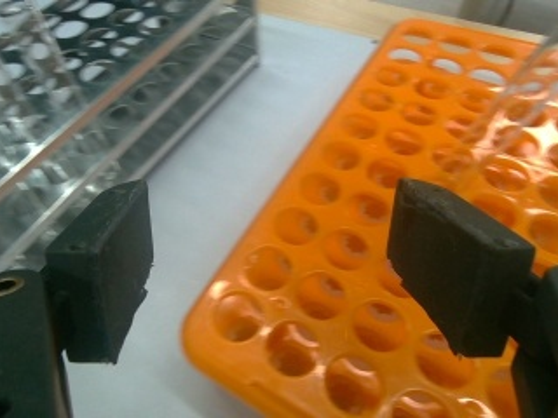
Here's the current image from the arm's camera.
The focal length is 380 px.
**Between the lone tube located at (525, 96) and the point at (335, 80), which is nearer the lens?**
the lone tube located at (525, 96)

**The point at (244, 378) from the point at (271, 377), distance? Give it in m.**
0.009 m

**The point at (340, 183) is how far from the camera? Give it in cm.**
17.2 cm

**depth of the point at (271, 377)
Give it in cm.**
12.5 cm

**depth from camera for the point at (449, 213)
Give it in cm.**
8.4 cm

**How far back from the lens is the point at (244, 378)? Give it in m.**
0.125 m

